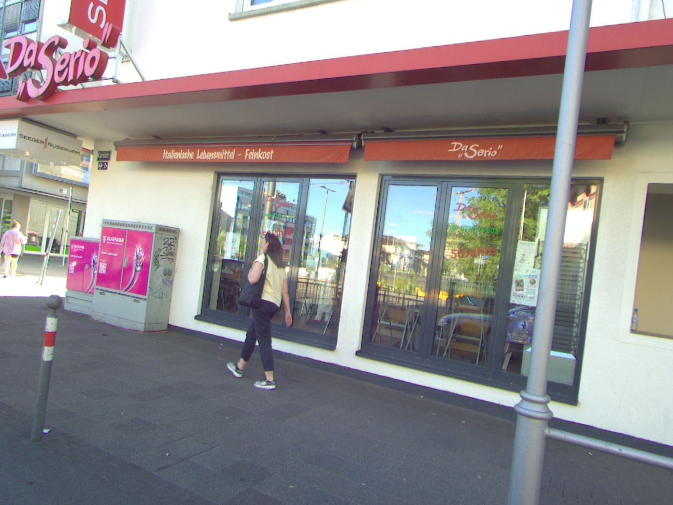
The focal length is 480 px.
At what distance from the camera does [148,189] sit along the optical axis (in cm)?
874

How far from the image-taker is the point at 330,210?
16638 mm

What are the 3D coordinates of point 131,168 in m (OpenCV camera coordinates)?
(-3.86, -1.51, 8.99)

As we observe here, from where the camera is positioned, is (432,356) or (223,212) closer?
(432,356)

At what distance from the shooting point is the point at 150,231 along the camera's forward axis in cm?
779

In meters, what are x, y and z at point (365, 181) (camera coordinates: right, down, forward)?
(0.39, -0.93, 6.56)

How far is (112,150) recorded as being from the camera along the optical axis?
30.6 ft

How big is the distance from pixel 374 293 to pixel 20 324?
5.47 metres

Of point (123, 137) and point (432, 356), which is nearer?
point (432, 356)

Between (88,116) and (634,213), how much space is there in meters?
7.93

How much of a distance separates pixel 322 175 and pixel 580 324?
382cm

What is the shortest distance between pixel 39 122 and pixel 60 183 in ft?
65.3

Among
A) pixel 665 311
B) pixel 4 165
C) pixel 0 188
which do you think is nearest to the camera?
pixel 665 311

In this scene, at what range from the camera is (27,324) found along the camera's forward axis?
287 inches

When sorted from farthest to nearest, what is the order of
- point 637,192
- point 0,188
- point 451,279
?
1. point 0,188
2. point 451,279
3. point 637,192

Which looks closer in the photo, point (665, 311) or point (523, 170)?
point (523, 170)

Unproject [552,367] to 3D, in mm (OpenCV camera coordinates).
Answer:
(2439, 1250, 5349)

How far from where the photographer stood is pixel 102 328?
25.5 feet

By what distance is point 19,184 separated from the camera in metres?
24.6

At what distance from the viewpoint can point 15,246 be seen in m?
14.6

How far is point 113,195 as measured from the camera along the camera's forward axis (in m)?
9.16

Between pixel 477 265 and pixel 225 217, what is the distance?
4369mm

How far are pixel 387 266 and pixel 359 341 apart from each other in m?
1.09
